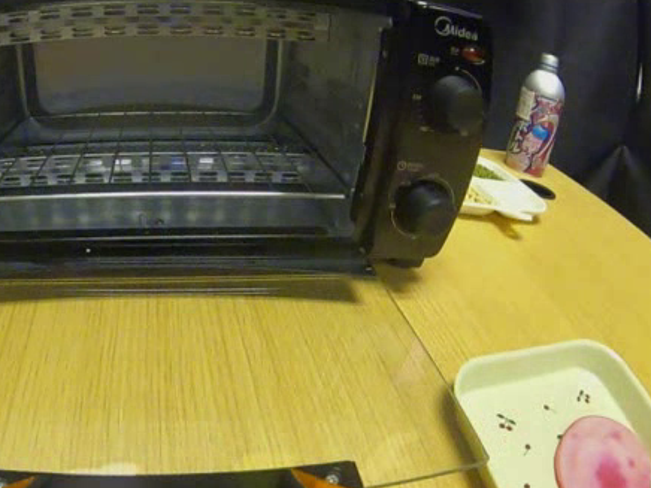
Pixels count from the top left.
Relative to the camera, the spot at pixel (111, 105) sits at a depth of 410mm.
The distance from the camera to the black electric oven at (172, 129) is 402mm.
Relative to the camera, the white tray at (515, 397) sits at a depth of 235mm.
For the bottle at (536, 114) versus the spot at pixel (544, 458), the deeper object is the bottle at (536, 114).
